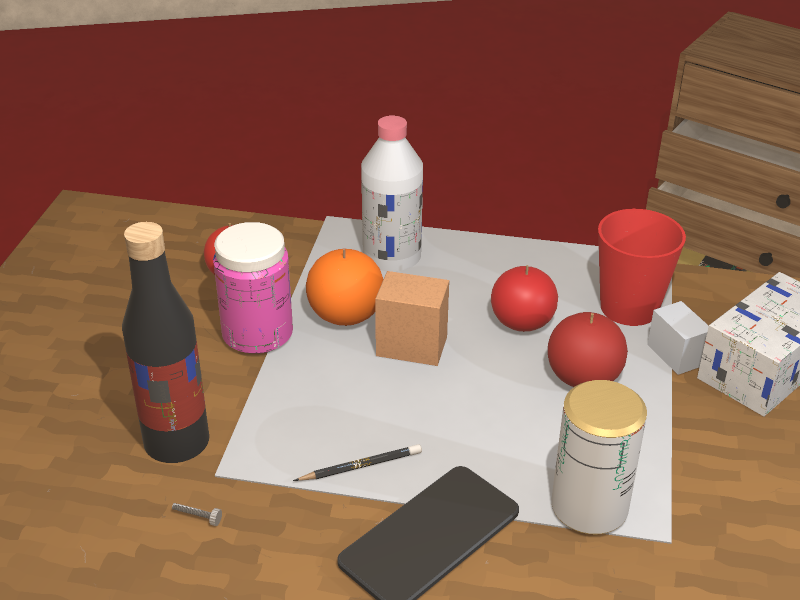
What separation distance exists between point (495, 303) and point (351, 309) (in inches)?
5.72

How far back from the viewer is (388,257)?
1.244m

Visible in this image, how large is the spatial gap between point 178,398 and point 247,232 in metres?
0.199

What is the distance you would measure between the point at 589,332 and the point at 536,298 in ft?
0.280

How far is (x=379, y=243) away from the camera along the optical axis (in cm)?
123.6

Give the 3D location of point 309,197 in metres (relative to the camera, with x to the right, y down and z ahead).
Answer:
(-0.244, -0.276, 3.076)

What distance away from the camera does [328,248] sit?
4.230 feet

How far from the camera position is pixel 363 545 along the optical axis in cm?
94.2

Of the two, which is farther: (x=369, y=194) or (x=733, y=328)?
(x=369, y=194)

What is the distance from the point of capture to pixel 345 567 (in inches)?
36.41

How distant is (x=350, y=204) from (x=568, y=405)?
218.2 centimetres

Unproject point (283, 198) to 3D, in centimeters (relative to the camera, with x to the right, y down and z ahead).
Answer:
(-31.3, -27.3, 307.1)

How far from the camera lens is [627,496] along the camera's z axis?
94.5 centimetres

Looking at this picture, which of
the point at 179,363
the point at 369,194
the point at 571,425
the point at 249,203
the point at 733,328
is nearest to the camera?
the point at 571,425

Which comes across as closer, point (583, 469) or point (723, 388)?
point (583, 469)

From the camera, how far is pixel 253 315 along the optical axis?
3.632 ft

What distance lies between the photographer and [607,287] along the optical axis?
1167 millimetres
